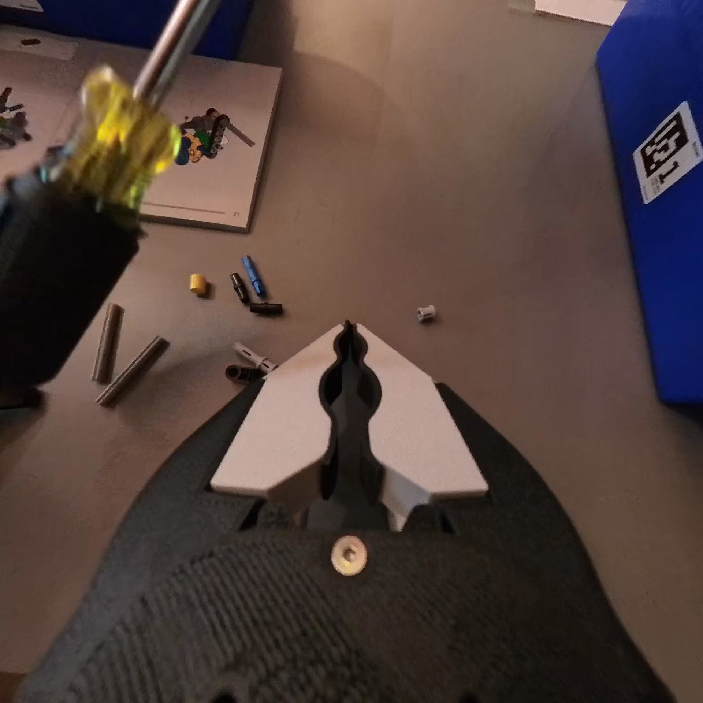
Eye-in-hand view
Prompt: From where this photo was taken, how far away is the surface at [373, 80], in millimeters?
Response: It's about 205 mm away.

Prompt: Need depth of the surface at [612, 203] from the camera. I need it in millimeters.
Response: I'd estimate 188 mm.

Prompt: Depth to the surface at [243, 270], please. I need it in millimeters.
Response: I'd estimate 161 mm.

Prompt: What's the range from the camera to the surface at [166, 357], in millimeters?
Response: Roughly 146 mm.

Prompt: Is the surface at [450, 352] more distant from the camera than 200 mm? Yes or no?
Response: no

